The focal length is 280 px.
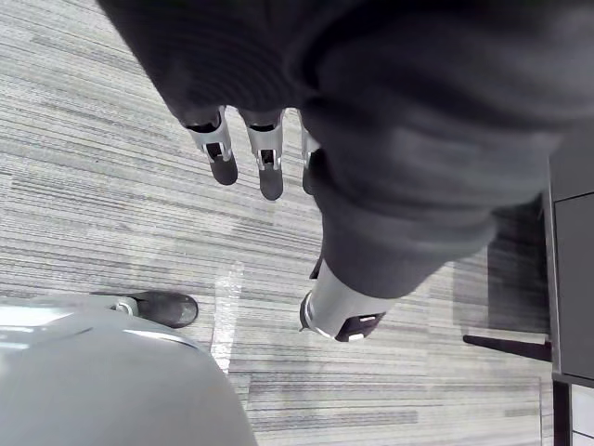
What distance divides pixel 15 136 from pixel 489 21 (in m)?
0.696

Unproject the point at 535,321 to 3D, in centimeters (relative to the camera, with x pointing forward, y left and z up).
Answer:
(94.4, -77.5, -29.9)

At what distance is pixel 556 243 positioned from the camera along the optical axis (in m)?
0.641

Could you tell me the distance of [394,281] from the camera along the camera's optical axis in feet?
0.299

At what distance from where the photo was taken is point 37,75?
49.4 centimetres

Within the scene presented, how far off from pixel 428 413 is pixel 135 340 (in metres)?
0.784

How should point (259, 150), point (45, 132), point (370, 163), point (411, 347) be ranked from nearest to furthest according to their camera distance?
point (370, 163), point (259, 150), point (45, 132), point (411, 347)

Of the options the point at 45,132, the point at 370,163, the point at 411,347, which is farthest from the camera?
the point at 411,347

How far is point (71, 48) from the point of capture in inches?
20.37

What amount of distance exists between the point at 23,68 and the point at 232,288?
0.540 metres

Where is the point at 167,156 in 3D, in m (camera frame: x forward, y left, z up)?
(0.560, 0.273, 0.151)

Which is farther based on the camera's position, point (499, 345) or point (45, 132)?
point (499, 345)

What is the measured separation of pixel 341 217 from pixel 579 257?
766mm

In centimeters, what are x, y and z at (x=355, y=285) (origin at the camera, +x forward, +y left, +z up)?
(9.7, -1.7, -1.8)

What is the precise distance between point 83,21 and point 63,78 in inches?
4.96

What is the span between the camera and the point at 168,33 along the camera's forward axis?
0.054m

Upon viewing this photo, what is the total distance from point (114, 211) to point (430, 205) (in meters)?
0.596

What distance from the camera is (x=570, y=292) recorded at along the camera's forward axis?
1.939 feet

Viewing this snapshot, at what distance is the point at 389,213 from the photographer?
6.4 cm

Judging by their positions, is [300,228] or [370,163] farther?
[300,228]

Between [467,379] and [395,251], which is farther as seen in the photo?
[467,379]

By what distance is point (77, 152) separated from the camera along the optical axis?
50.9 cm

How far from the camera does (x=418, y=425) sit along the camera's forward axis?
708 millimetres
